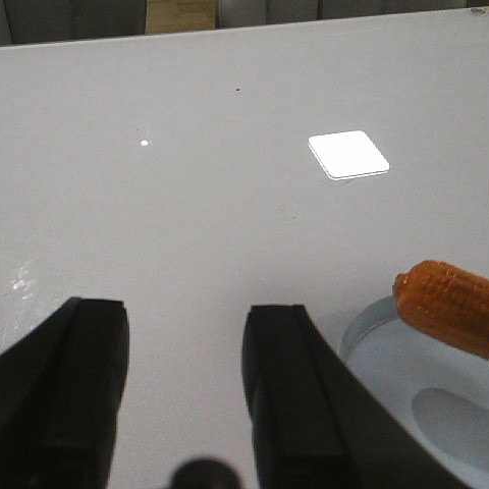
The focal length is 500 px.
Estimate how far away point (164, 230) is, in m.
0.504
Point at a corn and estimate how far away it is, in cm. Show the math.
Location: (452, 305)
Edges: (443, 341), (470, 273)
Apparent span = sqrt((470 - 443)^2 + (341 - 273)^2) = 73 px
Physical span: about 4.8 cm
Depth = focal length * physical span / apparent span = 500 * 4.8 / 73 = 32.9 cm
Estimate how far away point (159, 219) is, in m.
0.515
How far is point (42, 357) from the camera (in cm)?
8.9
